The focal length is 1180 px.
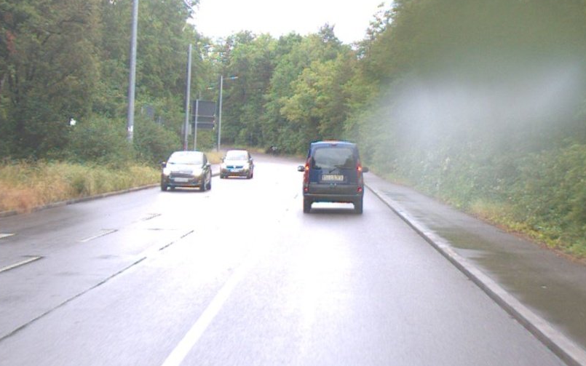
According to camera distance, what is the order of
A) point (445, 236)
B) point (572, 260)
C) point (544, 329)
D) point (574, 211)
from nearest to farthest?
point (544, 329) < point (572, 260) < point (574, 211) < point (445, 236)

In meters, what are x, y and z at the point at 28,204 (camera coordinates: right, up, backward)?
(-6.27, -0.48, -28.51)

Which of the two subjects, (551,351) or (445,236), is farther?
(445,236)

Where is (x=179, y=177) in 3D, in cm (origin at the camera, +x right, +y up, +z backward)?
(-434, 21, -4554)

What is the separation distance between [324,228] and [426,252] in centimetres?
565

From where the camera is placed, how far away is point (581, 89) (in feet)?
64.8

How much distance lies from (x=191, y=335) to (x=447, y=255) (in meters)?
8.75

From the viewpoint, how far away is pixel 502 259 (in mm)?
16659

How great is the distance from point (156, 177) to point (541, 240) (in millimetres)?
31596

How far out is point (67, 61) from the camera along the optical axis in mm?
35517

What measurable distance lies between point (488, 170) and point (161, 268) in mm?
17754

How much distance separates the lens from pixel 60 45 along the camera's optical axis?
34.3m

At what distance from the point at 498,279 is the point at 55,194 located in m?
20.0

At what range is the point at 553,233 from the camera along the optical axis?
21.2m

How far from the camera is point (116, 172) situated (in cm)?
4250

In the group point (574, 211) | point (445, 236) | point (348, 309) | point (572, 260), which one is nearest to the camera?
point (348, 309)

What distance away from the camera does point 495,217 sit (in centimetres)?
2683

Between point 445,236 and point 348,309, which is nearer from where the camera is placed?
point 348,309

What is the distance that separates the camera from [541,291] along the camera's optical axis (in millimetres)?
12886

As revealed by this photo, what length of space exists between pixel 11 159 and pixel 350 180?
9.94 metres

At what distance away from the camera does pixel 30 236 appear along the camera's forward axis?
70.5 ft

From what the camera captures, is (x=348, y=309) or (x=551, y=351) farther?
(x=348, y=309)

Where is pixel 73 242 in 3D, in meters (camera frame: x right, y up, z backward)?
(-3.63, -0.94, -19.92)
